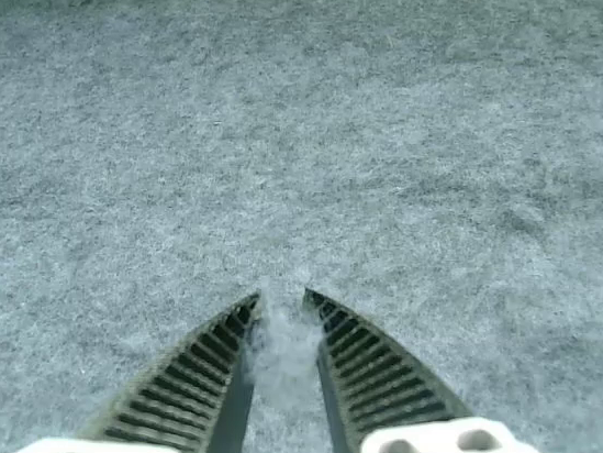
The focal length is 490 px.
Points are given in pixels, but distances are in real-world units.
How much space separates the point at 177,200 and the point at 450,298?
11.7cm

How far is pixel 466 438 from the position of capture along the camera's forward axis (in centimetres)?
7.6

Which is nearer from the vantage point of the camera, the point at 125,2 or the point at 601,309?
the point at 601,309

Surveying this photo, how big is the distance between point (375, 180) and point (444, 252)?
4.2 cm

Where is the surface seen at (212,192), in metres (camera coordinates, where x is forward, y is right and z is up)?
(0.211, -0.038, 0.014)

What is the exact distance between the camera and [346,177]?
210 mm

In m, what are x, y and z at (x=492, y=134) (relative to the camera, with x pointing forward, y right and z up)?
(0.216, 0.083, 0.040)

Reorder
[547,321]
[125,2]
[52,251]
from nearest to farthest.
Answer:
[547,321] → [52,251] → [125,2]

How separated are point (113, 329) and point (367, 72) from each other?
0.16m

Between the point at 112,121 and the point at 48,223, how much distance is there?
2.30 inches

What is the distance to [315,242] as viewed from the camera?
196mm

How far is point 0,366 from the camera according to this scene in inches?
7.09

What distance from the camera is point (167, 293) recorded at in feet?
0.62

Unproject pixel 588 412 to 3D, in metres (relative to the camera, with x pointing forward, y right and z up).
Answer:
(0.159, 0.091, -0.059)

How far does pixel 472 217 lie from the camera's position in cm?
19.6

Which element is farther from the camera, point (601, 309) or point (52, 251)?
point (52, 251)

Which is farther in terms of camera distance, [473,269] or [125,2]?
[125,2]

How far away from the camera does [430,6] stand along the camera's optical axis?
0.26 meters

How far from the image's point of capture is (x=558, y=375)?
16.5 cm

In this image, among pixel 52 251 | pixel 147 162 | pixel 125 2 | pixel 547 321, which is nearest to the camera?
pixel 547 321

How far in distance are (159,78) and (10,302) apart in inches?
4.94

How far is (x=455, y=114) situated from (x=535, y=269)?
7.8cm

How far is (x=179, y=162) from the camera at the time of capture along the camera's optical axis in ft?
0.73
